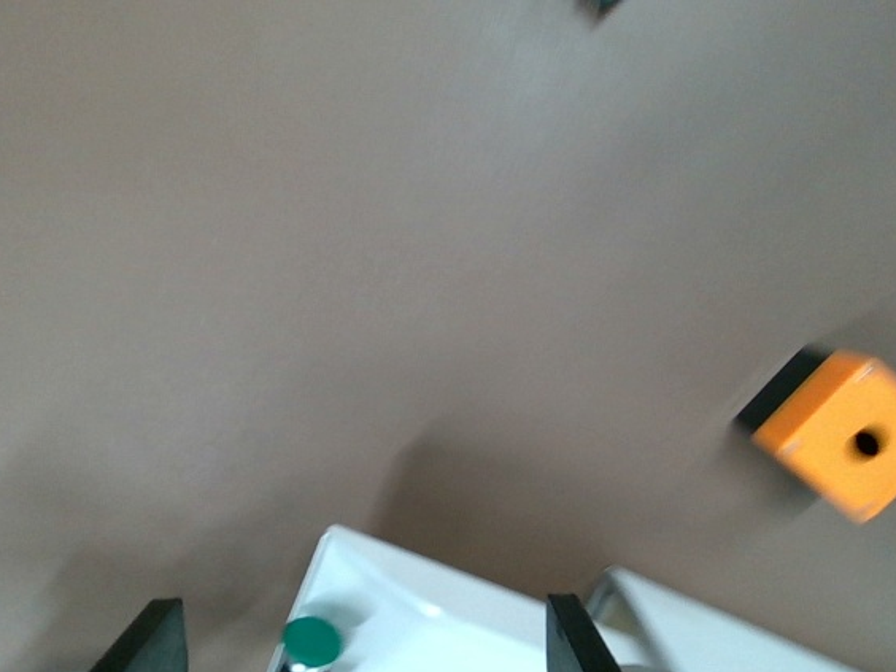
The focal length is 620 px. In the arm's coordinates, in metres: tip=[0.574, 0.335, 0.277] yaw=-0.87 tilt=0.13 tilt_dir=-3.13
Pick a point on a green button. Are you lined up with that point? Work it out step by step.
Green button: at (312, 642)
Where the gripper would land: (418, 382)
Error right in the image ≈ -0.059 m
Error up in the image ≈ -0.137 m
Image right, in the arm's axes = (cos(yaw), sin(yaw)) = (cos(-0.87), sin(-0.87)) = (0.645, -0.764)
Image up, in the arm's axes = (-sin(yaw), cos(yaw)) = (0.764, 0.645)
Move = error right * image right + error up * image up = -0.059 * (0.645, -0.764) + (-0.137) * (0.764, 0.645) = (-0.143, -0.043) m
Goal = tip + move = (0.574, 0.335) + (-0.143, -0.043) = (0.431, 0.292) m
Distance to move = sqrt((-0.143)^2 + (-0.043)^2) = 0.149 m
Lined up (within 0.02 m)? 0.149 >= 0.02, so no
